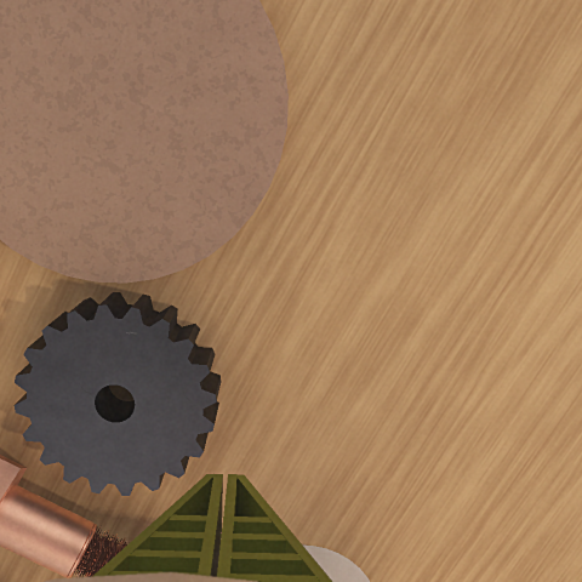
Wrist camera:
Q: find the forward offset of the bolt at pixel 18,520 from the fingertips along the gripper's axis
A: 1.4 inches
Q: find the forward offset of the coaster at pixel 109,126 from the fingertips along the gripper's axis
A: 1.6 inches
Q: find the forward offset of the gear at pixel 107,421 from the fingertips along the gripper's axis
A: 1.4 inches
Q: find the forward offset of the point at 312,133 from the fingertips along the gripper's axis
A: 1.7 inches
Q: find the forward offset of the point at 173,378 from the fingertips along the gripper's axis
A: 1.4 inches
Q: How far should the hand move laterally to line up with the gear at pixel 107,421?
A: left: 1.3 inches
